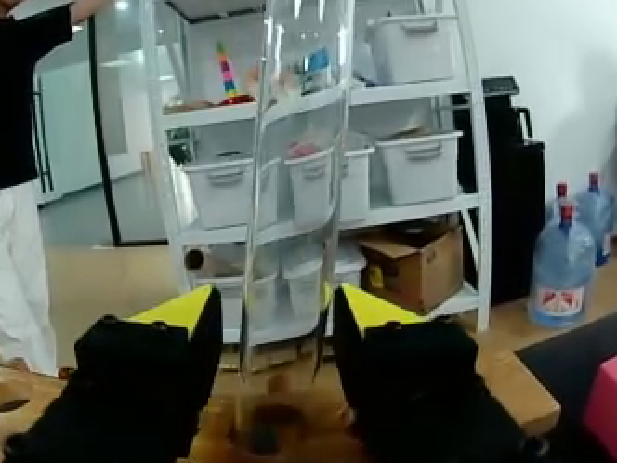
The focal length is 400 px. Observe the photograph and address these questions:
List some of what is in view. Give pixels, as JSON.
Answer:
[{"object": "upright test tube", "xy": [303, 86]}]

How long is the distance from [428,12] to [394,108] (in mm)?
497

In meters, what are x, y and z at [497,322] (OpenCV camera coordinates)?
(0.783, 0.416, 1.494)

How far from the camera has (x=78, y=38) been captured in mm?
2788

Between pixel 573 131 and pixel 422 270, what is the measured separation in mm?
1257

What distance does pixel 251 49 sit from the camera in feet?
5.308

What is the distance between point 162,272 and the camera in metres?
2.626

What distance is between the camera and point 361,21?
62.75 inches

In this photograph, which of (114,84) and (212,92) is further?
(114,84)

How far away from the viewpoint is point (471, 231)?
1.523m

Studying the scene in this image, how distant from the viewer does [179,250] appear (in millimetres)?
1362

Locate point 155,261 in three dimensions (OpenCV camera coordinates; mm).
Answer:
(-1167, 265, 2876)

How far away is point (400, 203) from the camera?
4.398ft

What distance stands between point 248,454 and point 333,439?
0.070 feet

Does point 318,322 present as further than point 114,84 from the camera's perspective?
No

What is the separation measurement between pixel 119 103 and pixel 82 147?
57.7cm

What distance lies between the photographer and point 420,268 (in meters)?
1.338

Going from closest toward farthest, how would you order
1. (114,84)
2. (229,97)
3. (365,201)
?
(365,201), (229,97), (114,84)
